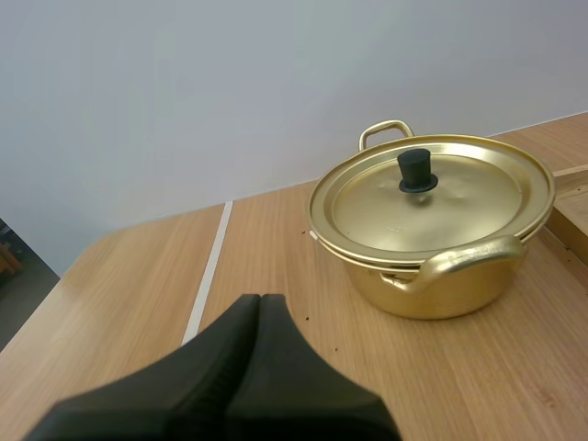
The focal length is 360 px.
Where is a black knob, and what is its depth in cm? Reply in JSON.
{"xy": [417, 170], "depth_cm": 24.8}
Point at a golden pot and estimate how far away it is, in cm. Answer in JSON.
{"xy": [442, 266], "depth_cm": 18.1}
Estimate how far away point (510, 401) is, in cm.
19.9
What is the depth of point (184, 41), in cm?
38.4
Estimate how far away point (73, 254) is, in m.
0.554
